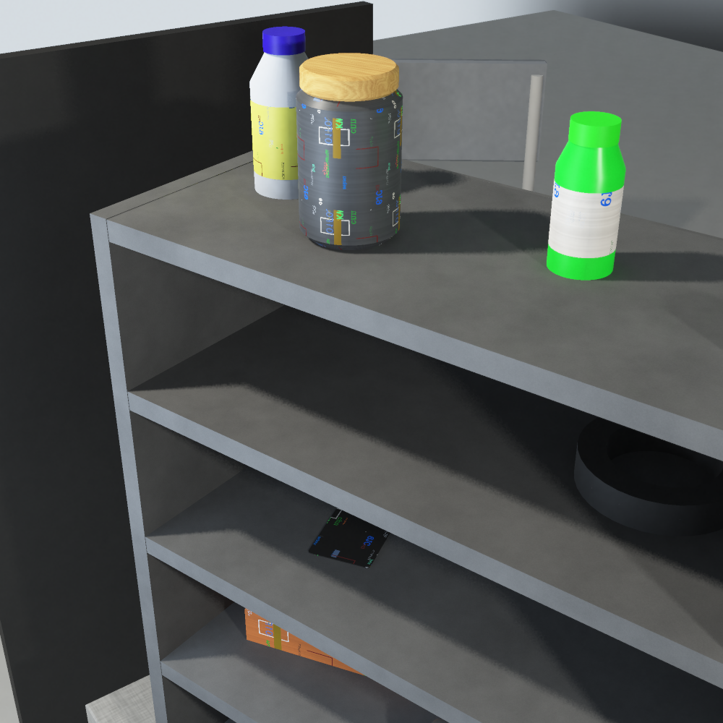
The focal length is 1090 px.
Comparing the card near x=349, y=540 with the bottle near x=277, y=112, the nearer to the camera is the bottle.
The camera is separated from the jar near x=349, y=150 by 677 mm.
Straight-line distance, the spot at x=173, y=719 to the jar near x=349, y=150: 601 mm.
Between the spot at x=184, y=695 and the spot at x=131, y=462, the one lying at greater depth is the spot at x=184, y=695.
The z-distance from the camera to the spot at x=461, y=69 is 2466 mm.
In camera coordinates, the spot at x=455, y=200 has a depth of 796 mm.
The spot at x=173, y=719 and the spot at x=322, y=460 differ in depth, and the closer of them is the spot at x=322, y=460.
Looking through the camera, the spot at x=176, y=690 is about 1006 mm away.
